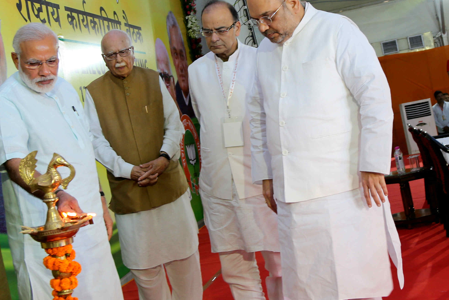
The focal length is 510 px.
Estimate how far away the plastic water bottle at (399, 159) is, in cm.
511.7
